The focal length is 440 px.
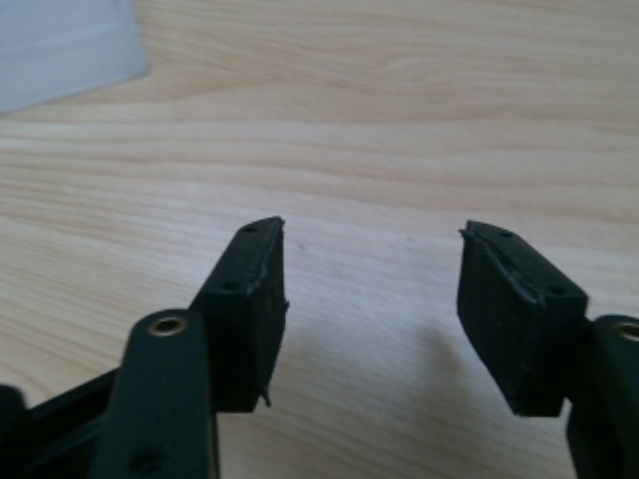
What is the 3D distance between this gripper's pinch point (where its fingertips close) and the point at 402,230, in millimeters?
29

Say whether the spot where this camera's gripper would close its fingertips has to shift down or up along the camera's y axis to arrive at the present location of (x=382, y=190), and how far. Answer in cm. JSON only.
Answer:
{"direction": "up", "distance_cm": 2.3}

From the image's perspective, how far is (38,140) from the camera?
0.165 meters

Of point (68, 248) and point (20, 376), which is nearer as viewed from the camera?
point (20, 376)

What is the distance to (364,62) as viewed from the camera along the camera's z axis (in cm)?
17.8

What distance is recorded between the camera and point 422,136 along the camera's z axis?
155 mm

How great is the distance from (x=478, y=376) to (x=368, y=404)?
0.030m

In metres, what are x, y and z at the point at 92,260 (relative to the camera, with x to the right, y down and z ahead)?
(-0.070, 0.006, 0.137)

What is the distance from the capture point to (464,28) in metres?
0.187

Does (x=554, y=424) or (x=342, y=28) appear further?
(x=342, y=28)

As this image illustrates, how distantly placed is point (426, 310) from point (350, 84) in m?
0.097

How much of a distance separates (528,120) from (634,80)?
0.168 feet

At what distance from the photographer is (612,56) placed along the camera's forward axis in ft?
0.567

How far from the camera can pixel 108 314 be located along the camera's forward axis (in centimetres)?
12.7

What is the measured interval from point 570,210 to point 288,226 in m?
0.091

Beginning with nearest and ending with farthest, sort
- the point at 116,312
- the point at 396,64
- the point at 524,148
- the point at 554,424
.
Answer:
the point at 554,424
the point at 116,312
the point at 524,148
the point at 396,64

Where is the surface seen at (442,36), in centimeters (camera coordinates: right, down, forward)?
(5.3, -8.7, 18.4)

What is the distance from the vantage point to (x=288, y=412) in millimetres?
111

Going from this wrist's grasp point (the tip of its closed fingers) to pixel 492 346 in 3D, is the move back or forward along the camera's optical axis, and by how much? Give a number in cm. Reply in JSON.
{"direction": "back", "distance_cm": 2.9}

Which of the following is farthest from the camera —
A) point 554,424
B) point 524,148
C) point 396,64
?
point 396,64

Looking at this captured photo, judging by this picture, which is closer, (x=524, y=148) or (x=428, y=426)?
(x=428, y=426)

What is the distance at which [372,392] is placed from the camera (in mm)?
112

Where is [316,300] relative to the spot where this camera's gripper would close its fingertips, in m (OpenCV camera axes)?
(-0.014, 0.011, 0.014)

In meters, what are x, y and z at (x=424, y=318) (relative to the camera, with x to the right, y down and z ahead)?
(0.030, 0.022, 0.121)

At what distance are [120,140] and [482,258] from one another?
5.40 inches

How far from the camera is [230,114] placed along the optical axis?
0.166m
